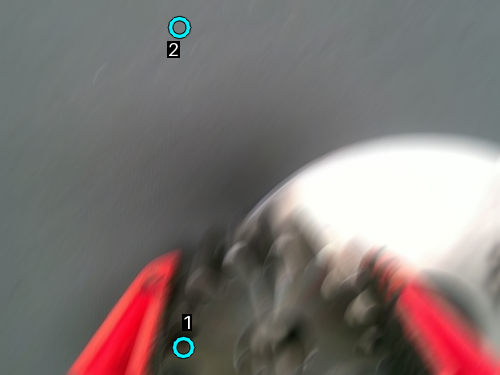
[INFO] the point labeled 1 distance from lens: 0.080 m.
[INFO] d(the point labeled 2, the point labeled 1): 0.090 m.
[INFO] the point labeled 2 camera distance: 0.109 m.
